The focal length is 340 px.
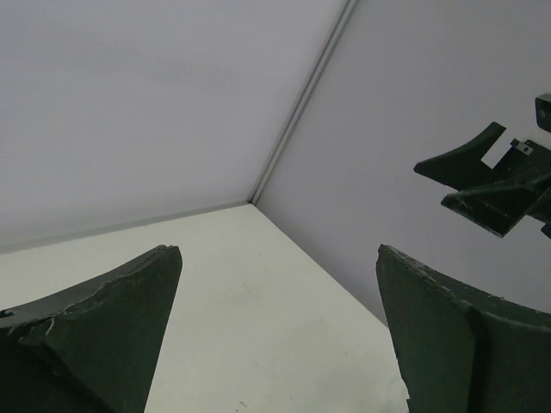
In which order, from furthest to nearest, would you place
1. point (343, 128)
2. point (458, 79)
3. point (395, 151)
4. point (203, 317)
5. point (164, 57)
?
point (343, 128), point (395, 151), point (458, 79), point (203, 317), point (164, 57)

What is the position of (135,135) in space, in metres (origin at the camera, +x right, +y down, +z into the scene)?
(-0.288, -0.153, 0.689)

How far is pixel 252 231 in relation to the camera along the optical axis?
3.315ft

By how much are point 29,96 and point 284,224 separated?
2.522 ft

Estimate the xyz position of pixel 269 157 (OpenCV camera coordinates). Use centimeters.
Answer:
(-1.9, -17.1, 109.5)

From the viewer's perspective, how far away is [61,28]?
48.8cm

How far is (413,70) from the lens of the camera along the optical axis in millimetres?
826

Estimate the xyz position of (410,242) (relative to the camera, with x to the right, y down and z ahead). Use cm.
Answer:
(35.6, 8.6, 89.3)

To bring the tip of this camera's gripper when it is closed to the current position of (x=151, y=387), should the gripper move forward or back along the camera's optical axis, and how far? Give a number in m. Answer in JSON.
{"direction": "forward", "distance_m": 0.385}

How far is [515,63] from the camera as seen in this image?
2.325ft

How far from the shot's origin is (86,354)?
0.080m

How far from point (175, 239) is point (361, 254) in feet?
1.707

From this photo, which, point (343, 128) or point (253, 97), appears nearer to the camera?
point (253, 97)

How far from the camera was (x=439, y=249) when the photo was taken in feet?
2.797

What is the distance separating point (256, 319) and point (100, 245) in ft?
1.229

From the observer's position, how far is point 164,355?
58.6 centimetres

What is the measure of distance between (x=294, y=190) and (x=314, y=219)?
115mm

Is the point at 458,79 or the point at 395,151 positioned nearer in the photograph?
the point at 458,79

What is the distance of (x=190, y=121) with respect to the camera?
0.772m

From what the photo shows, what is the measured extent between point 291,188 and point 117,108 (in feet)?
1.933

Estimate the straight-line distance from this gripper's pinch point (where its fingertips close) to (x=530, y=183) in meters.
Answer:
0.337

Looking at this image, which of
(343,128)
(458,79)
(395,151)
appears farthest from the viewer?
(343,128)

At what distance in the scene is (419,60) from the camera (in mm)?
815

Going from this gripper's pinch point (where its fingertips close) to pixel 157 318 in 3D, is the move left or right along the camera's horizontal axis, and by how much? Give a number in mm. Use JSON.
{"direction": "left", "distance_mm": 44}

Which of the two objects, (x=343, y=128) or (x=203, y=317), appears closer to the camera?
(x=203, y=317)

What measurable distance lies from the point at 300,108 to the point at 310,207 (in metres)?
0.302

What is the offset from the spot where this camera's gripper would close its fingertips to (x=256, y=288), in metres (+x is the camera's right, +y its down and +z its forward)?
(-0.048, 0.173, 0.669)
